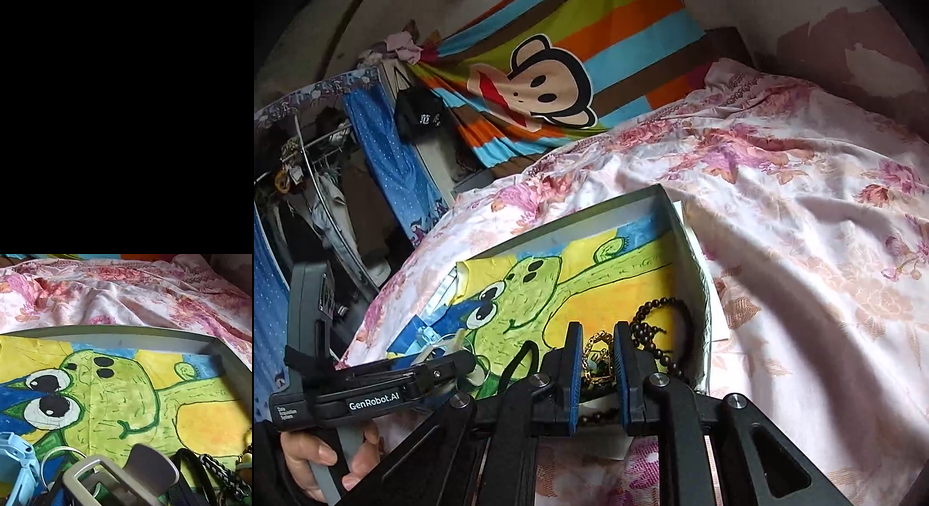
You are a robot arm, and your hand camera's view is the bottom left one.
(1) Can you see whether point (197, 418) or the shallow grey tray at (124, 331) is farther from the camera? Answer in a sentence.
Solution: The shallow grey tray at (124, 331) is deeper.
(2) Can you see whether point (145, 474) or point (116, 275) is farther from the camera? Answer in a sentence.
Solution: Point (116, 275) is deeper.
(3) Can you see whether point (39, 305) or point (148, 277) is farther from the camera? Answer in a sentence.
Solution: Point (148, 277) is deeper.
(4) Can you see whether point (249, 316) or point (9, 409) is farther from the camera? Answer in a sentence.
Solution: Point (249, 316) is deeper.
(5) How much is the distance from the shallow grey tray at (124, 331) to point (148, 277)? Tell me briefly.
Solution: Somewhere around 75.1 cm.
